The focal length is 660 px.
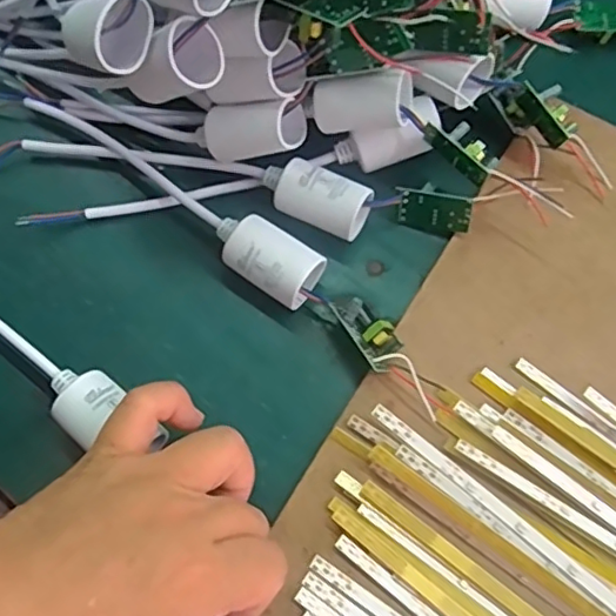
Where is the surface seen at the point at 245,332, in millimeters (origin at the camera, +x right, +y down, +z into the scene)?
(-30, 12, 318)

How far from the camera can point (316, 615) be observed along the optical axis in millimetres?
265

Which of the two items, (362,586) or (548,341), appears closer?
(362,586)

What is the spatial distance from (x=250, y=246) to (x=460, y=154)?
0.108m

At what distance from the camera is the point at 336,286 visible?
32.2cm

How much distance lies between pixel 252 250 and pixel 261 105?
0.225 feet

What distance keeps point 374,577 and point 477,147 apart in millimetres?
199

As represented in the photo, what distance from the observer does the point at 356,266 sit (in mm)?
328

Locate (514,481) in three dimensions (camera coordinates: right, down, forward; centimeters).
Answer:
(8.8, 7.4, 28.1)

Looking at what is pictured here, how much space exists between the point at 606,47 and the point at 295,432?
0.283 metres

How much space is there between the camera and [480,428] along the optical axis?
28.8 cm

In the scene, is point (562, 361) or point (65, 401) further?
point (562, 361)

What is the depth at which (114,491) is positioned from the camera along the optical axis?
235 millimetres

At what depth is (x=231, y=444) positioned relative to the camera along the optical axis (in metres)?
0.260

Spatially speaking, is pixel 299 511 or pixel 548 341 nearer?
pixel 299 511

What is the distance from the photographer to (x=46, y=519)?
228mm

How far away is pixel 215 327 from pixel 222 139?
9.3 cm

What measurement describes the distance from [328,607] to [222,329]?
13.2 centimetres

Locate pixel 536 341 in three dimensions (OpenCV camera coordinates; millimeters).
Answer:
(108, 16, 311)

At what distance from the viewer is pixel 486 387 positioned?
0.990ft

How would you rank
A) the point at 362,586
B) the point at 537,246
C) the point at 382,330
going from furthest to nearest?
the point at 537,246
the point at 382,330
the point at 362,586

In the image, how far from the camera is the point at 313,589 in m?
0.270

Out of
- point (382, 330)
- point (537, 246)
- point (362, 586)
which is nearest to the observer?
point (362, 586)
